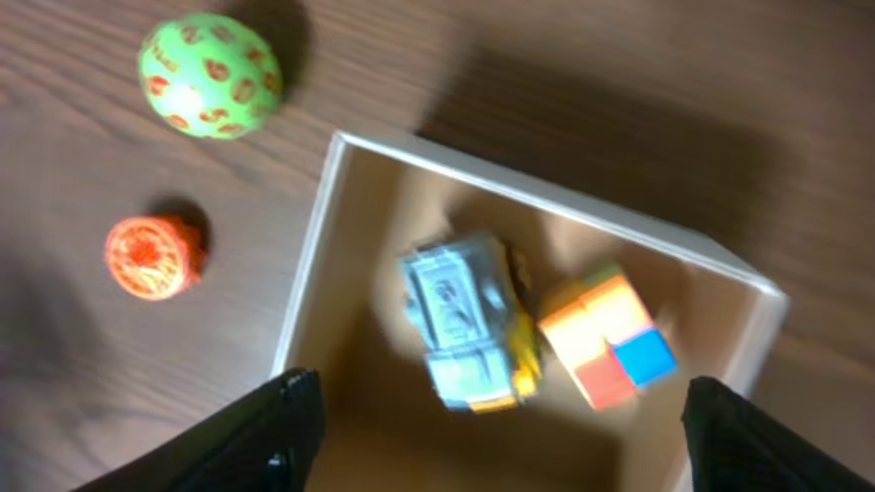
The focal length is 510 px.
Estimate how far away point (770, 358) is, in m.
0.304
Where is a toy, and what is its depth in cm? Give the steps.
Location: (208, 62)
Edges: (210, 14), (210, 136)
Size in the image = 136 − 14 = 122 px
Real size ≈ 6.1 cm
Depth = focal length × real size / size in the image = 510 × 6.1 / 122 = 25.5 cm
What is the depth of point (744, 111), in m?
0.282
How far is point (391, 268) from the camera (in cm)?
32.0
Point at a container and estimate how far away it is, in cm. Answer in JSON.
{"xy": [555, 456], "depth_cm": 32.7}
